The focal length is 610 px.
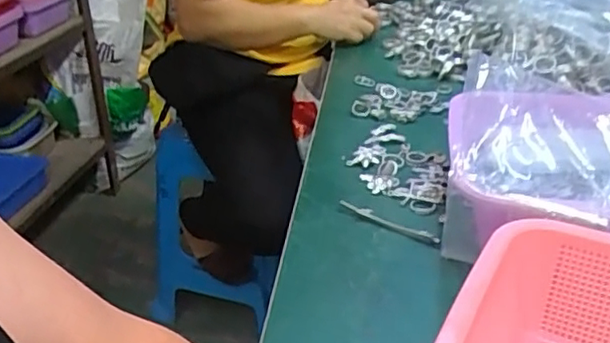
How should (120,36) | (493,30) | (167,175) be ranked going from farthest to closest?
(120,36), (167,175), (493,30)

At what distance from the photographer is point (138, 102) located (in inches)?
75.21

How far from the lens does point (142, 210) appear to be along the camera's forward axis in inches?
80.66

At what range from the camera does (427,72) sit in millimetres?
877

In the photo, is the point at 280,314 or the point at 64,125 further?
the point at 64,125

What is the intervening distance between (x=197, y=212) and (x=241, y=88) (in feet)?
1.061

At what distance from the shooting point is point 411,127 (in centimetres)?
71.9

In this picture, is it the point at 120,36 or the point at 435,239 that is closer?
the point at 435,239

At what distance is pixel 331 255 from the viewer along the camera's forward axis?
0.511 meters

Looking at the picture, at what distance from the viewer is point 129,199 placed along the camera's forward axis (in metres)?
2.060

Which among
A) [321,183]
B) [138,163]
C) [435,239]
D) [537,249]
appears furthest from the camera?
[138,163]

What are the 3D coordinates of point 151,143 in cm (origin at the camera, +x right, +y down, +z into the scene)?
(-52.8, -9.8, 208.8)

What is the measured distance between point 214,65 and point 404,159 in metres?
0.491

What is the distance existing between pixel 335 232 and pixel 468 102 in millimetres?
201

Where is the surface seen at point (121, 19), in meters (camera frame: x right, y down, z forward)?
(-0.519, -0.428, 1.713)

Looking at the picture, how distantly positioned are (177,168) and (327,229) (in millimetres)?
777

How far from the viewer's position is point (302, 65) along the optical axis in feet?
3.859

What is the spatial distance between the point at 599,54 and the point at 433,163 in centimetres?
22.1

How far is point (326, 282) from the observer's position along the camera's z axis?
1.569 ft

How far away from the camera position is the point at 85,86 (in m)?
1.802

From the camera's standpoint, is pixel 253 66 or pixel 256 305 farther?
pixel 256 305

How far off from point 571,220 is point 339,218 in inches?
8.22

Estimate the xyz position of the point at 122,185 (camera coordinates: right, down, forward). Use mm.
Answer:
(-625, 48, 2072)
